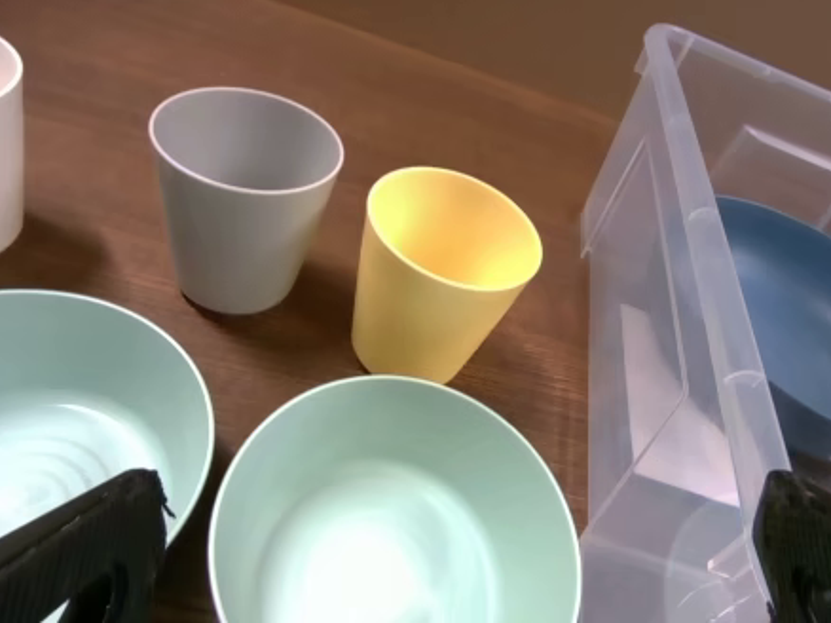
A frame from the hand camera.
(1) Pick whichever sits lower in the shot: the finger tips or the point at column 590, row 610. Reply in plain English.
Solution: In the shot, the point at column 590, row 610 appears lower than the finger tips.
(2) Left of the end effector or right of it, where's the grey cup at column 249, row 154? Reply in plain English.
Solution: Left, judging by the image.
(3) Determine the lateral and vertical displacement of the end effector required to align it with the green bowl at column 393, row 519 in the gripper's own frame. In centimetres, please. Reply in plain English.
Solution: You'd go 2.8 centimetres left and 11.9 centimetres down.
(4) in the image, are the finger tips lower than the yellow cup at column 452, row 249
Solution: Yes.
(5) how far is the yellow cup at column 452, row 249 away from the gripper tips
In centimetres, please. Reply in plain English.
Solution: My estimate: 21.3 centimetres.
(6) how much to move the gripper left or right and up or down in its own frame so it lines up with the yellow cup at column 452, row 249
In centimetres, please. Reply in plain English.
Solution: It's 0.6 centimetres left and 4.6 centimetres down.
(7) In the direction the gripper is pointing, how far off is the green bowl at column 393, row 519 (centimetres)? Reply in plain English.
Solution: 10.6 centimetres.
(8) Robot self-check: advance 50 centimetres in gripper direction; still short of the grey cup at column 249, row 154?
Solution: no
